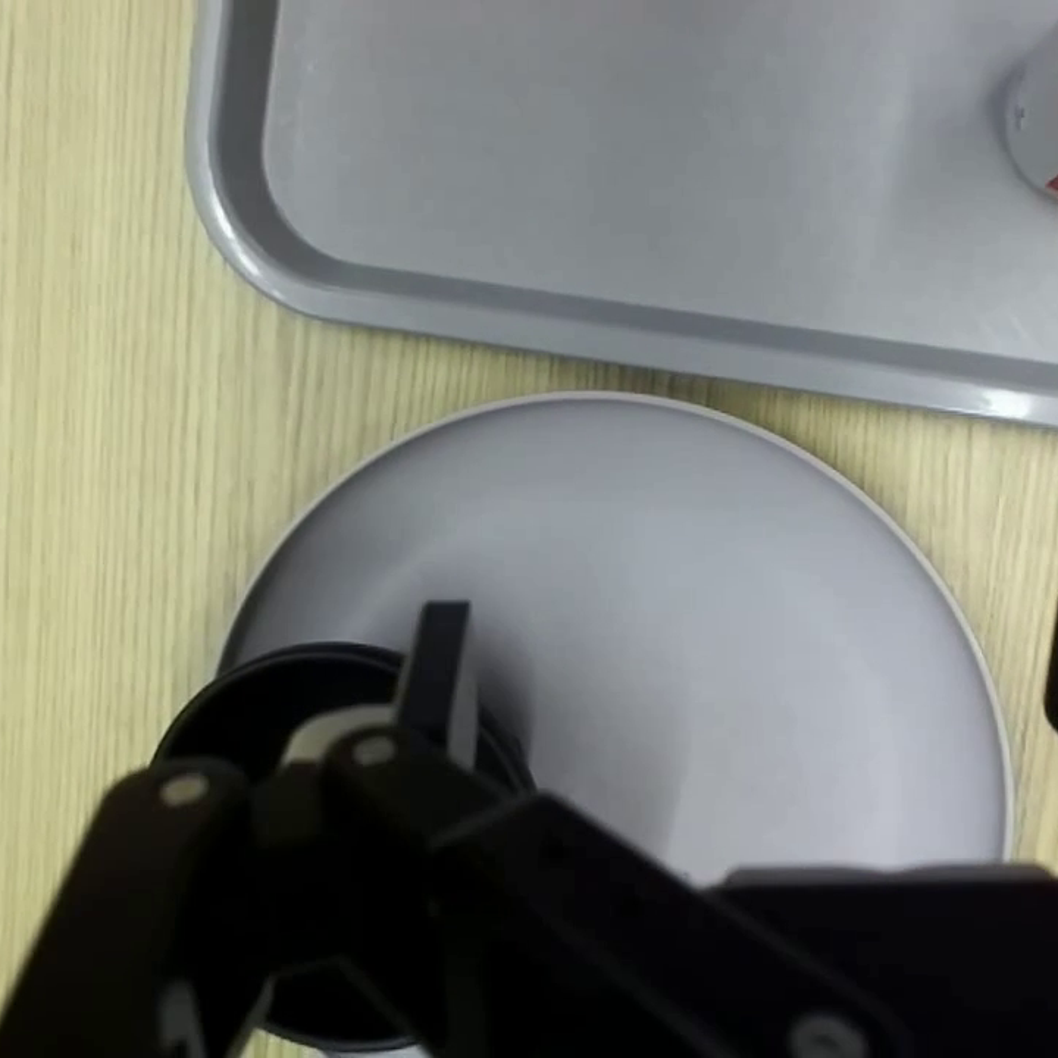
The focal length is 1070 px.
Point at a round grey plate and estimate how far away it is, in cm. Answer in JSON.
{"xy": [731, 659], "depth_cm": 35.0}
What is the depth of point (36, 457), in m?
0.380
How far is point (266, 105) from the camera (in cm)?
35.5
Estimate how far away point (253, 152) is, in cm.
35.5
